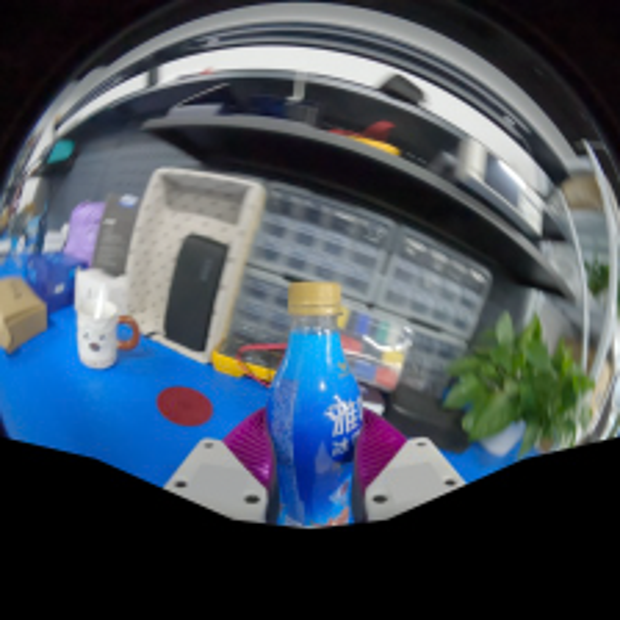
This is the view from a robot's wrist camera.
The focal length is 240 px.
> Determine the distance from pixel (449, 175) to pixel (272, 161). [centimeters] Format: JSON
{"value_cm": 53.5}
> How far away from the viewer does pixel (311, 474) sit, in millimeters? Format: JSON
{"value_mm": 101}
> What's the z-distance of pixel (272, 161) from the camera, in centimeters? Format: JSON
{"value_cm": 67.1}
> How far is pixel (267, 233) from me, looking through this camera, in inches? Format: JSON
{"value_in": 24.5}
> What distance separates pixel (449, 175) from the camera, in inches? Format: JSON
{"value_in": 17.9}
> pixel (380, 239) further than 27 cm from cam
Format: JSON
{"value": true}
